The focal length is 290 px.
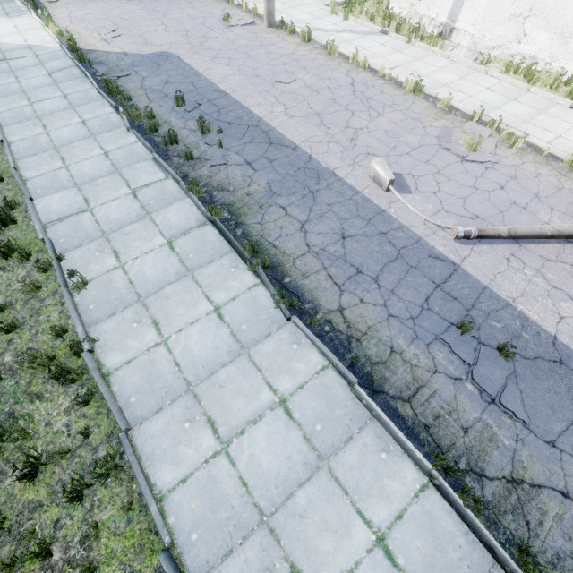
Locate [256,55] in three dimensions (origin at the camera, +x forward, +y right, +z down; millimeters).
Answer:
(11438, -1197, -9239)

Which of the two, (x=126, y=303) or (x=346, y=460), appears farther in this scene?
(x=126, y=303)

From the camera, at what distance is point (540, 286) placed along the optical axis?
5.56 metres

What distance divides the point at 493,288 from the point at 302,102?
8.00 metres

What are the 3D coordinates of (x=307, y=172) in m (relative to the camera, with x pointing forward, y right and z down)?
(7.41, 0.54, -2.95)

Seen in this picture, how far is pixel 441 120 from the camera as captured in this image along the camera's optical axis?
8883 millimetres

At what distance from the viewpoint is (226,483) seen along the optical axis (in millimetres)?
3811

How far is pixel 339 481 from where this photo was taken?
3.83 meters

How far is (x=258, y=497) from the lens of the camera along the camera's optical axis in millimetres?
3730

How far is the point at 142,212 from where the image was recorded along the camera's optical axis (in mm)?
6547

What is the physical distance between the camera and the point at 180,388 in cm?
446

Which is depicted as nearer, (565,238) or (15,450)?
(15,450)

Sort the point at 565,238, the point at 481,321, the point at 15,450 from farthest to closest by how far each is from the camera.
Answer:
1. the point at 565,238
2. the point at 481,321
3. the point at 15,450

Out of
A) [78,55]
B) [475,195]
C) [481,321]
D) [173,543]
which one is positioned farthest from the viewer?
[78,55]

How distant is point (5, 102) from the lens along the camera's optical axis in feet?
30.1

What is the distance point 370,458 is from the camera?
3979 millimetres

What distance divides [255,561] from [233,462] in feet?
3.51

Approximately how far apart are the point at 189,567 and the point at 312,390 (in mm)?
2531

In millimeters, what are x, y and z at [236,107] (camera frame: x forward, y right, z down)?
(9156, -1588, -5708)

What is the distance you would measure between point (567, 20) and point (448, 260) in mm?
11111

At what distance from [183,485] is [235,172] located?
6.63 m

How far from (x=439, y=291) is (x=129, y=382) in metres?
5.66

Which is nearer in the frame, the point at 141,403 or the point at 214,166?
the point at 141,403
